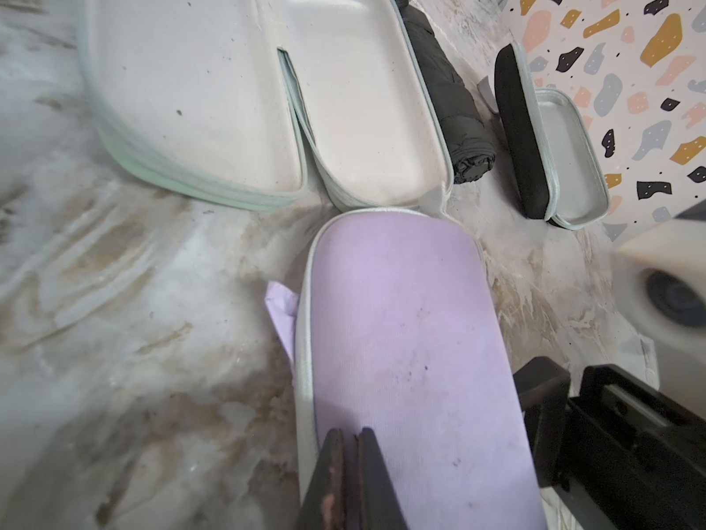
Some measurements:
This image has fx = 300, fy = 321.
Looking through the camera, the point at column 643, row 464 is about 10.7 cm away.
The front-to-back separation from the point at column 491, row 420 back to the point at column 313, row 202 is 5.7 cm.
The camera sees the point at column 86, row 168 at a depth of 10.8 cm.
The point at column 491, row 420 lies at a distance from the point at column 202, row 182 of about 13.3 cm.
